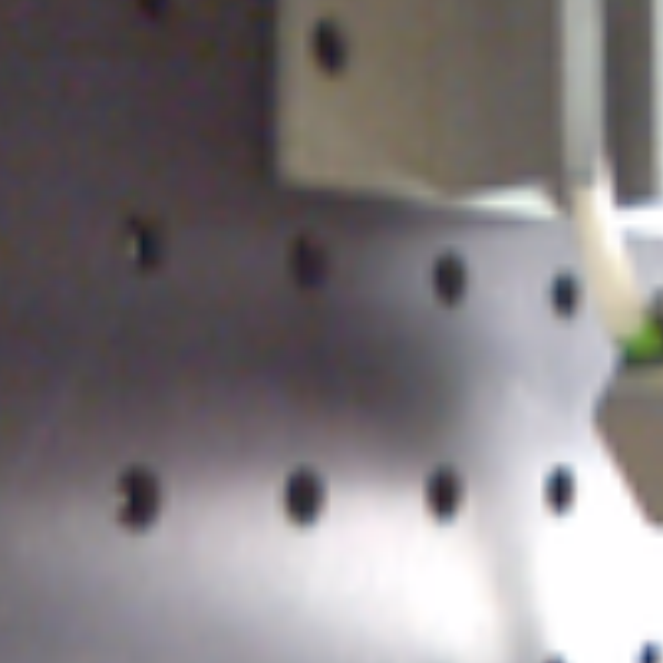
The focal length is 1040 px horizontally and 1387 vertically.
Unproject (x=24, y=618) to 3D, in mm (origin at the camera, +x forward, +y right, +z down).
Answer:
(125, -39, 26)

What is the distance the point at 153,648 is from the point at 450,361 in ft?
0.18

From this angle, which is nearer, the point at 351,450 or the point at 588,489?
the point at 351,450

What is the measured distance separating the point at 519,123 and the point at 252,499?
53 millimetres

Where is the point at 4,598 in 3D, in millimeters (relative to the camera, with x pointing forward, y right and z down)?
(123, -41, 24)

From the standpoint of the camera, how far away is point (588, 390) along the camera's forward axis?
17.4 centimetres

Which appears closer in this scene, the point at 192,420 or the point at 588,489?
the point at 192,420

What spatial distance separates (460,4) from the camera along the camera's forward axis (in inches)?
5.95

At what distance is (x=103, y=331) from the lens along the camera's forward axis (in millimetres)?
130

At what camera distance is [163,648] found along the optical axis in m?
0.13

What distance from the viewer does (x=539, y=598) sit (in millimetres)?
168

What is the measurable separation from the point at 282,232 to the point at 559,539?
0.06m

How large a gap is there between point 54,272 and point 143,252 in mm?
15

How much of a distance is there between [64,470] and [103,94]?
36 mm

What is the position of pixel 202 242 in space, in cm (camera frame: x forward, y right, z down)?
(13.8, -1.7, -0.9)

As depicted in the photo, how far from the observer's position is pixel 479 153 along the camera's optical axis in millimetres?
145

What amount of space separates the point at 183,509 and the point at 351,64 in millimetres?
52

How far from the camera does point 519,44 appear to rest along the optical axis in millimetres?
140

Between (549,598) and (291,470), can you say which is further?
(549,598)

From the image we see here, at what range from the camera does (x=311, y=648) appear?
5.73 inches

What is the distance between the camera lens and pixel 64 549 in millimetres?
127
